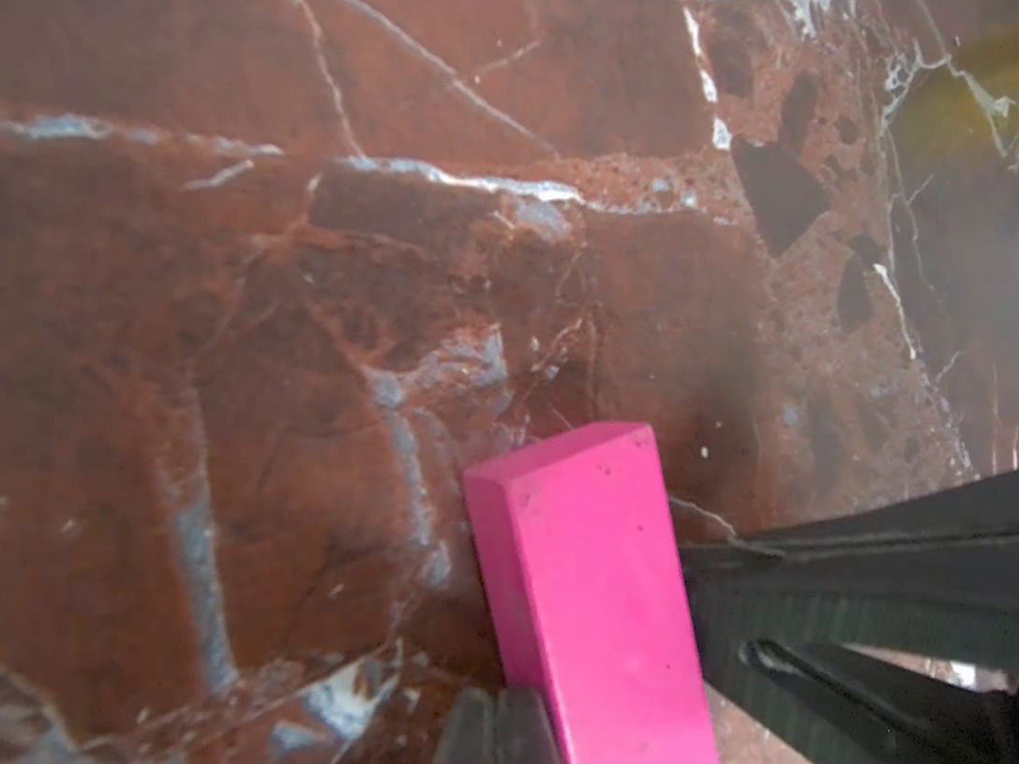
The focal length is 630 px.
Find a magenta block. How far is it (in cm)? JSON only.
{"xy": [567, 503], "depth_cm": 9.1}
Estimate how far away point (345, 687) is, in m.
0.090
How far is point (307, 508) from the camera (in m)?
0.088
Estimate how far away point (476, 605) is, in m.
0.100
